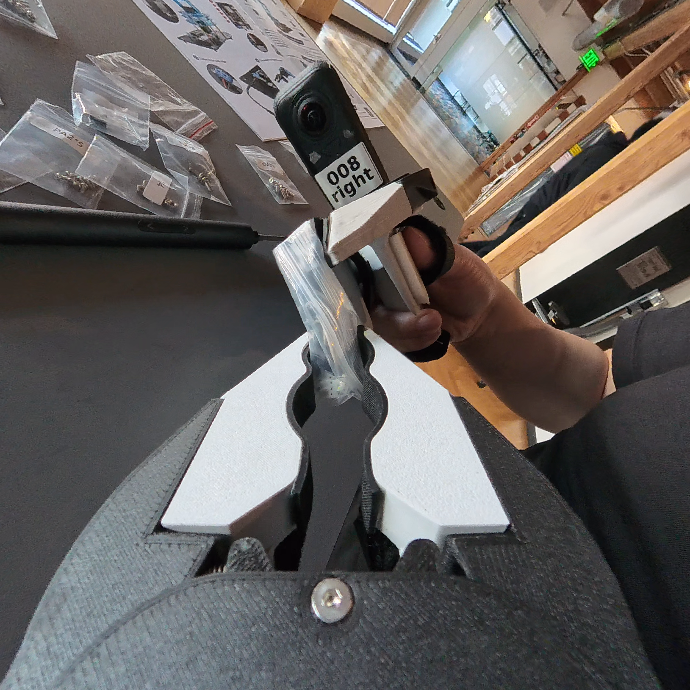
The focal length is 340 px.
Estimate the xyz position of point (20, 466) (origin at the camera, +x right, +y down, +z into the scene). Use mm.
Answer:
(-109, 41, 111)

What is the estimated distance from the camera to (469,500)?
67mm

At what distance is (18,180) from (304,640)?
22.1 centimetres

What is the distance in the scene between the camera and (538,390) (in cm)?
30.7

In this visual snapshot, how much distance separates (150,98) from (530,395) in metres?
0.385

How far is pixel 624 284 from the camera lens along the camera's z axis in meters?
4.313

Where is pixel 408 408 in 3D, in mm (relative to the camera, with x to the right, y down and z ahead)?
(17, 18, 91)

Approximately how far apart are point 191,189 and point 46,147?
7.3 cm

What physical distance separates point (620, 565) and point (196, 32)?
0.540m

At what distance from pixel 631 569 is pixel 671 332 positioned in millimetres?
195

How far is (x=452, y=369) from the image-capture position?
267.2 cm

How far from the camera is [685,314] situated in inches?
10.51

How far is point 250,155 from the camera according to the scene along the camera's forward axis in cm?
30.0

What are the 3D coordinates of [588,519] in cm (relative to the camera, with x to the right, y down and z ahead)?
(13.7, 10.0, 18.7)

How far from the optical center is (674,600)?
145mm

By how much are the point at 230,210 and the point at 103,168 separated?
0.249ft

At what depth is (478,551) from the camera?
5.8cm

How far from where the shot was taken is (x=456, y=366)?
2742mm
